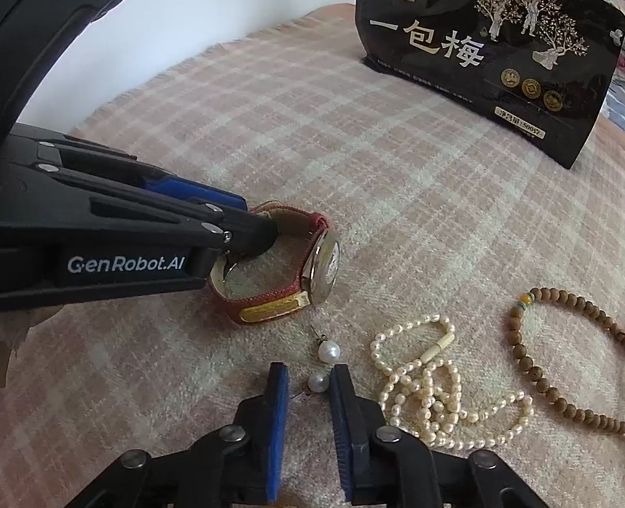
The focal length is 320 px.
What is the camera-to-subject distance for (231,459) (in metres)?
0.061

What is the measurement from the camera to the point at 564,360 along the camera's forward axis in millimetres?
111

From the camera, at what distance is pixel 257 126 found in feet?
0.728

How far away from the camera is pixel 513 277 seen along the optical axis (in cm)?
14.0

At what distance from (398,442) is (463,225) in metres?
0.128

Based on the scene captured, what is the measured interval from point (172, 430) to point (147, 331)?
4.9 centimetres

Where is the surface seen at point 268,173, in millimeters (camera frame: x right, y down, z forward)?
(-26, -49, 189)

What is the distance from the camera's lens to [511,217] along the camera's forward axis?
0.163 meters

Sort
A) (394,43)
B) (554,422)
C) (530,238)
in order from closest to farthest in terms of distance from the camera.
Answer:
(554,422) → (530,238) → (394,43)

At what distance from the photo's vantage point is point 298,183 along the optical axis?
0.596 feet

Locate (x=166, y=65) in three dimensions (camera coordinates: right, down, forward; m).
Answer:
(-0.183, -0.250, 0.333)

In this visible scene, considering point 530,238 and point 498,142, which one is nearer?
point 530,238

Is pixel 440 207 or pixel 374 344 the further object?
pixel 440 207

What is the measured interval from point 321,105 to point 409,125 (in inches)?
2.72

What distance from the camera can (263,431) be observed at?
72mm

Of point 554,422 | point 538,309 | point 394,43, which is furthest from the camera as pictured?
point 394,43

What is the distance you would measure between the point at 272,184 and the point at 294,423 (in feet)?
0.422

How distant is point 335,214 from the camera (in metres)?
0.167

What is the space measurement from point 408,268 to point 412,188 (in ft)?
0.182

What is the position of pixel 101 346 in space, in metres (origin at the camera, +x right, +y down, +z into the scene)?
(-0.106, 0.044, 0.131)

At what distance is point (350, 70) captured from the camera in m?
0.280

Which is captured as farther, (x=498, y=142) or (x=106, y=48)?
(x=106, y=48)

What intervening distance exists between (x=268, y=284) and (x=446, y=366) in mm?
86
